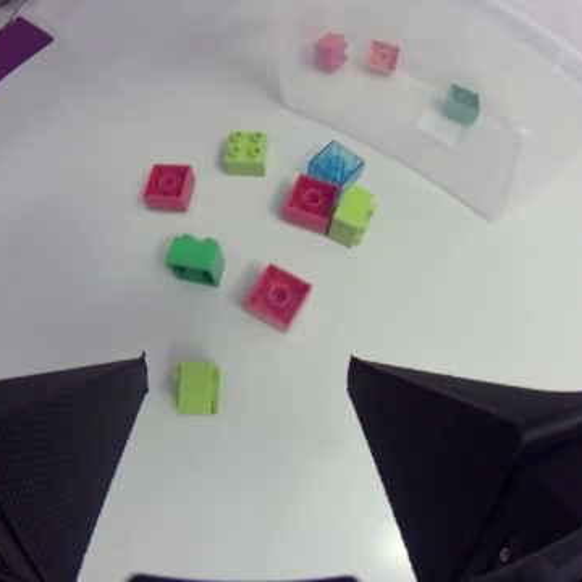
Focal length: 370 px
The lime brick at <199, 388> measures 26 mm across.
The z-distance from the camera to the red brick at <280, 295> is 237 mm.
